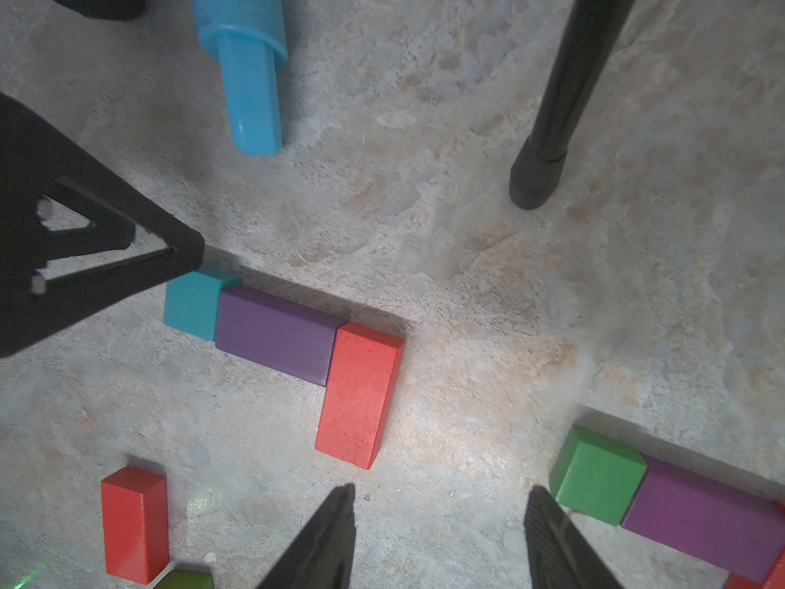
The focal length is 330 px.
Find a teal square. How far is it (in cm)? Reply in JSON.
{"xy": [191, 307], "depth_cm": 16.3}
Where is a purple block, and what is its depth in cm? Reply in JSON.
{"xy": [724, 526], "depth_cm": 13.7}
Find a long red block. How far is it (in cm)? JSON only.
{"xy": [132, 489], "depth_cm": 19.2}
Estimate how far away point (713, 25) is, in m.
0.126
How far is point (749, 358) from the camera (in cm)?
14.0
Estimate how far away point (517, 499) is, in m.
0.167
